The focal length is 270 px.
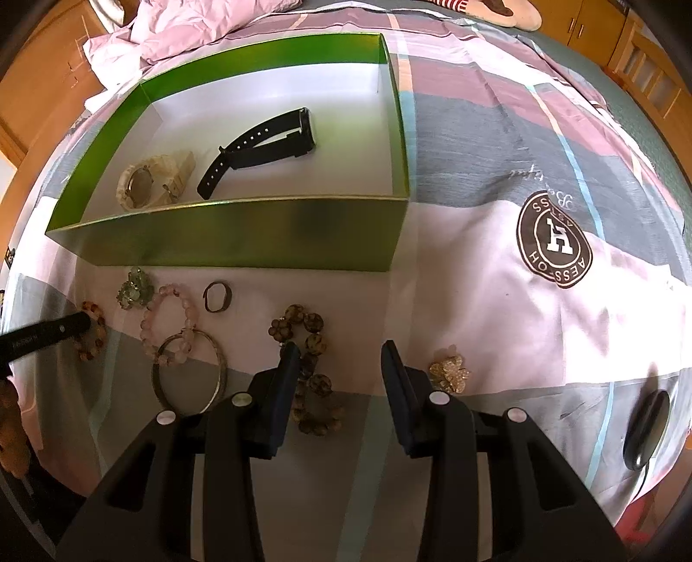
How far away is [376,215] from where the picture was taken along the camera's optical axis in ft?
0.335

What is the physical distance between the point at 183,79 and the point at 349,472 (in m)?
0.373

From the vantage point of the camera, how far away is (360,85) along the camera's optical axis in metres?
0.213

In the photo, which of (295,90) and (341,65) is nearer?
(341,65)

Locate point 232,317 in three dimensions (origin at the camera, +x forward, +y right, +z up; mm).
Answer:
(153, -68, -22)

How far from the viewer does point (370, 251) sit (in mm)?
133

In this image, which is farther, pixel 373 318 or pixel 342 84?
pixel 342 84

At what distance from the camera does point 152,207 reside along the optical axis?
0.539 feet

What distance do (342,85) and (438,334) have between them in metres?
0.243

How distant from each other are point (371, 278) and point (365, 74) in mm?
203

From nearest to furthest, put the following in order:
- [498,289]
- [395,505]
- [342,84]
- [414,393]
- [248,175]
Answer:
[414,393], [395,505], [498,289], [248,175], [342,84]

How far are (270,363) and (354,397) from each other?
51mm

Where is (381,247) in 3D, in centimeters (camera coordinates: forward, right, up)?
(12.9, 1.9, 1.6)

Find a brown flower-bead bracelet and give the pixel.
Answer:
(309, 372)

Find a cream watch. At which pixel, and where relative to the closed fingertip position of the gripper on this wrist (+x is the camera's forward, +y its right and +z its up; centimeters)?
(147, 184), offset (5.3, -17.8, 12.4)

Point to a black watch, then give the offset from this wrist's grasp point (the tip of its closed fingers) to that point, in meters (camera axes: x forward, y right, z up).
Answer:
(264, 147), offset (0.045, -0.059, 0.136)

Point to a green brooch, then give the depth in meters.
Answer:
(136, 289), 0.152 meters

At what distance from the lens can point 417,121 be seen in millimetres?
204

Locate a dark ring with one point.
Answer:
(217, 296)

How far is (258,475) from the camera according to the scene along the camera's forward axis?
0.121 metres

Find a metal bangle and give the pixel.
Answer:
[190,376]

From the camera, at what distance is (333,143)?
195 mm

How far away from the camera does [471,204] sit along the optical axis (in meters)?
0.171
